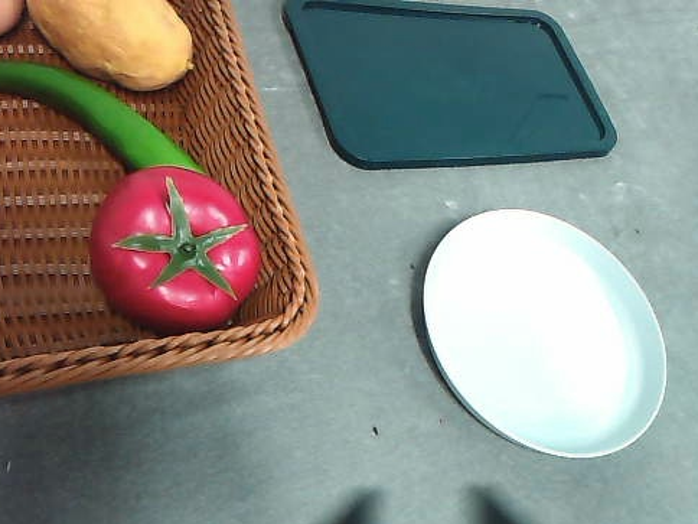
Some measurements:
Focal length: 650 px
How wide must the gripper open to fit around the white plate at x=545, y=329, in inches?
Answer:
Best guess: 7.4 inches.
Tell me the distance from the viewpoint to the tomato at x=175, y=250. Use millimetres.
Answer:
Approximately 299 millimetres.
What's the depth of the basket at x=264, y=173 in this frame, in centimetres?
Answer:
Close to 35.3 centimetres.
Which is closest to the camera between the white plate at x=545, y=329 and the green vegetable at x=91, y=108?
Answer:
The green vegetable, by the look of it.
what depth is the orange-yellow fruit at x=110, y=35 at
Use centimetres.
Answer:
The depth is 36.1 centimetres.
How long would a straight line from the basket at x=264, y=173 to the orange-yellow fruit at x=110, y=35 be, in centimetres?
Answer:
I'd say 11.6 centimetres.
